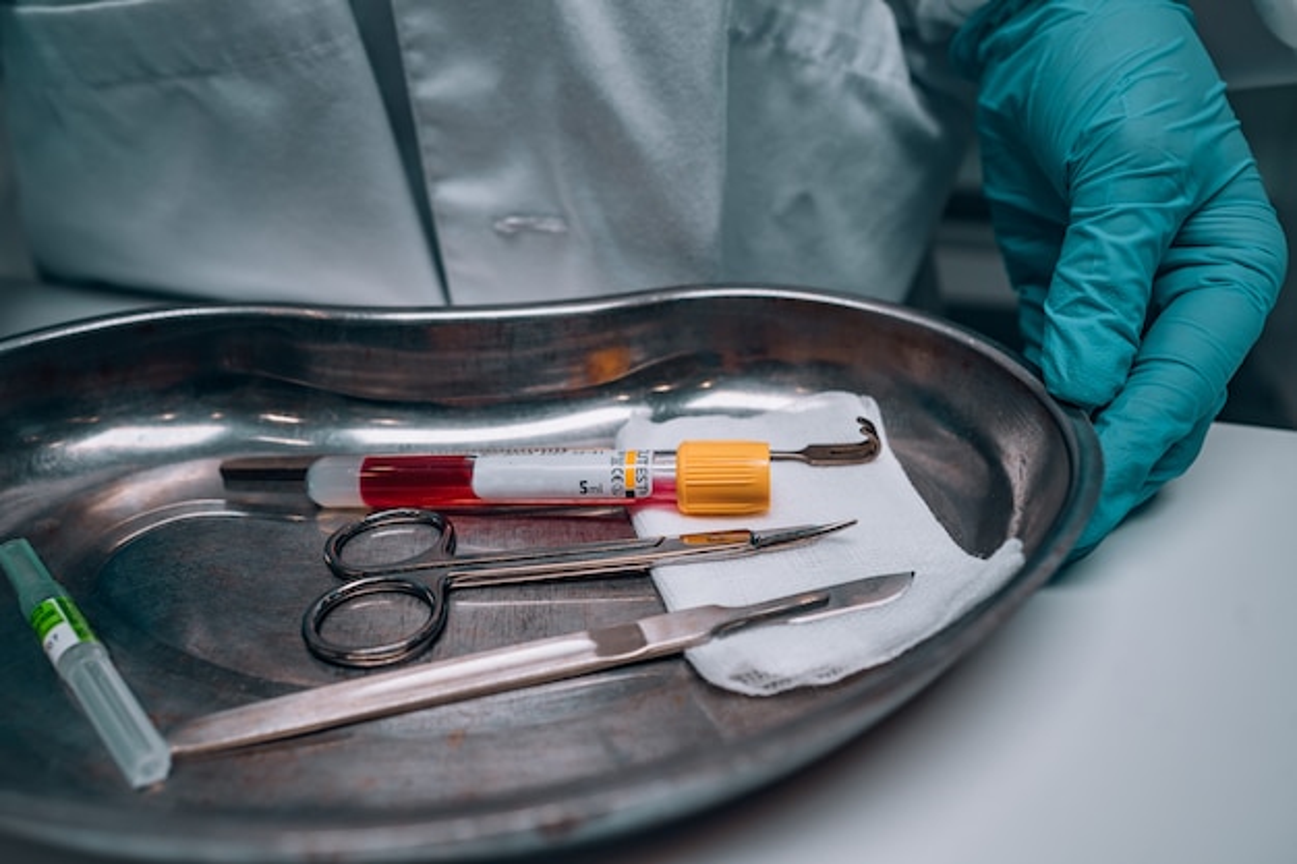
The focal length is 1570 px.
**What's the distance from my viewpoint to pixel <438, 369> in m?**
0.377 metres

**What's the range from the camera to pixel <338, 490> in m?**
0.349 metres

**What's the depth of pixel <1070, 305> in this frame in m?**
0.347 metres

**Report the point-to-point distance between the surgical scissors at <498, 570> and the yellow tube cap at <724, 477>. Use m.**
0.052 metres

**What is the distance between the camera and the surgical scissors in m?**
0.323 metres

